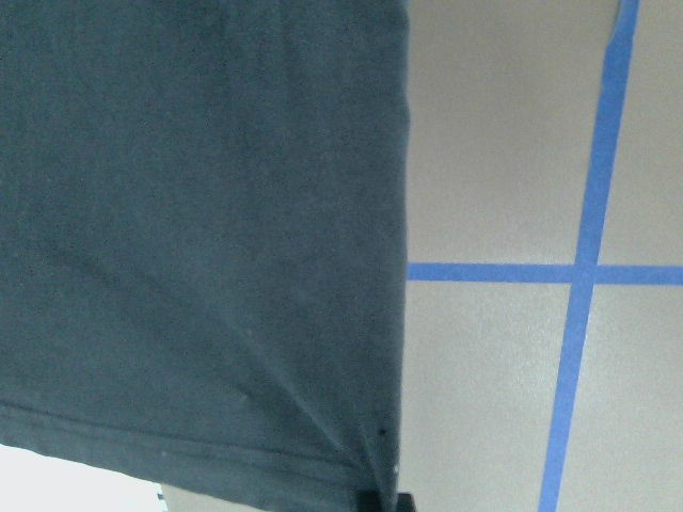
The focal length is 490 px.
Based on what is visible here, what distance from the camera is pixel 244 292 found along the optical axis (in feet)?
0.758

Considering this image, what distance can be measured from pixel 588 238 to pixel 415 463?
6.60 inches

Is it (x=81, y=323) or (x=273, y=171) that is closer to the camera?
(x=273, y=171)

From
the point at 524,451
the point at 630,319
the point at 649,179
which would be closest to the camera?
the point at 649,179

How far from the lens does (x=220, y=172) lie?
22.0cm

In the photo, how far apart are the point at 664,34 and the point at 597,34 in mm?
25

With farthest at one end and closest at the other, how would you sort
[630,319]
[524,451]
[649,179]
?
[524,451] → [630,319] → [649,179]

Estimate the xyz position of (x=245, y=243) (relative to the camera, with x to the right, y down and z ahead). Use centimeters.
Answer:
(-4.4, -0.5, 22.6)

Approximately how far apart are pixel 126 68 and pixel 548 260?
207 millimetres

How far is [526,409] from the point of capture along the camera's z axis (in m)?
0.271

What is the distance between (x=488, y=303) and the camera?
0.817 feet

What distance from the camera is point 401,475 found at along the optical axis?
1.000ft

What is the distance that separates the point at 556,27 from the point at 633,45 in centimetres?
3.1

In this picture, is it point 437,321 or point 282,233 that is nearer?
point 282,233

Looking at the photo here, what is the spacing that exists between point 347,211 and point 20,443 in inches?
8.32

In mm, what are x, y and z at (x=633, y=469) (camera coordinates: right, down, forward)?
(162, 120, 274)

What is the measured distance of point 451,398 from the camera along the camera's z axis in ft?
0.906

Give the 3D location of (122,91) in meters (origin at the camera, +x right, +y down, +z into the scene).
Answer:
(-0.095, -0.070, 0.212)

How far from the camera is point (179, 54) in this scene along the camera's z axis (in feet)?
0.673

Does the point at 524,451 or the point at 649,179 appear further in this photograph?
the point at 524,451

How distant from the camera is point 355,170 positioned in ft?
0.692

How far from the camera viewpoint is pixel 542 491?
0.292 m

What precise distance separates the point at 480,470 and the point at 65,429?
23.2 cm
